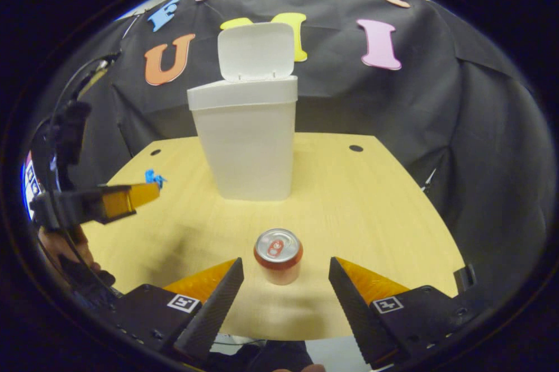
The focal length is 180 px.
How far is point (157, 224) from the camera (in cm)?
34.0
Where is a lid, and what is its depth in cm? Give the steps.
Pixel: (278, 247)
Endpoints: (254, 248), (302, 248)
Apparent size = 302 − 254 = 48 px
True size ≈ 5.1 cm
Distance = focal length × true size / apparent size = 180 × 5.1 / 48 = 19.1 cm
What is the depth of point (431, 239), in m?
0.288
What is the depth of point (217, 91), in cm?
22.8
